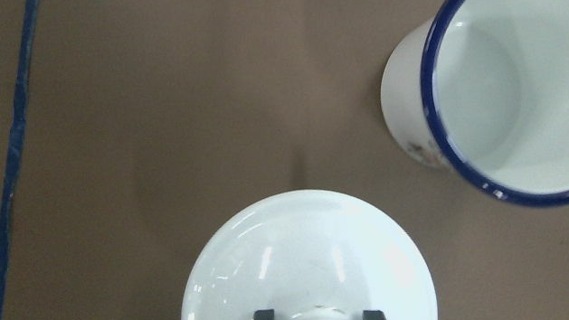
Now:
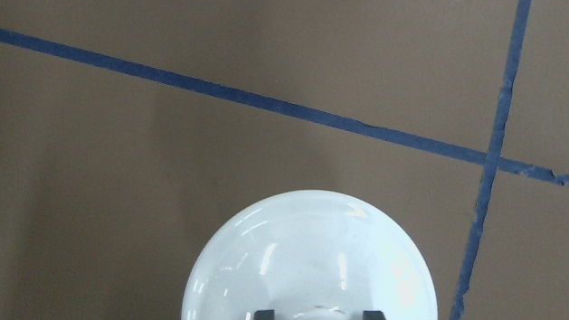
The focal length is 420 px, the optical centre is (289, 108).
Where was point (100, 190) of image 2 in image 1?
[213, 63]
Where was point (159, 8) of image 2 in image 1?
out of view
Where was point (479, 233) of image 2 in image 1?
out of view
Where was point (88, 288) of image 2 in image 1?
[213, 167]
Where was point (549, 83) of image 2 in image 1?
out of view
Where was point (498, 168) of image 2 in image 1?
out of view
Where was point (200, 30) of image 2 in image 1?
out of view
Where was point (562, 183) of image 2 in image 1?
out of view
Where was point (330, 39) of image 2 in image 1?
out of view
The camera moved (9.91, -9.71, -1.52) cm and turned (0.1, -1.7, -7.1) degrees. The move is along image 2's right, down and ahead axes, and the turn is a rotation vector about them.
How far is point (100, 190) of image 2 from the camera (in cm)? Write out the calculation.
In image 1: (213, 63)
Lens distortion: small
Without the rotation = (213, 63) rotated by (-0.1, 1.7, 7.1) degrees = (232, 56)
Shift in y = 56 - 190 = -134 px
Pixels from centre = 56 - 108 = -52 px
Depth = (focal length * move down - pixels from centre * move ahead) / shift = (420 * (-9.71) - (-52) * (-1.52)) / (-134) = (-4078.2 - 79.04) / (-134) = -4157.24 / (-134) = 31.0 cm
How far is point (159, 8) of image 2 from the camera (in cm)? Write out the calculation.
In image 1: out of view, so can't triangulate
Estimated depth ≈ 31.7 cm
